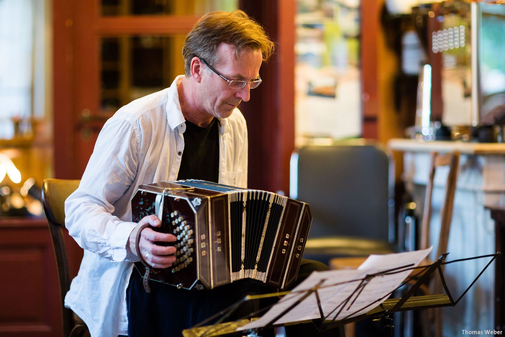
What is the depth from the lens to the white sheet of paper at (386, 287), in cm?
381.3
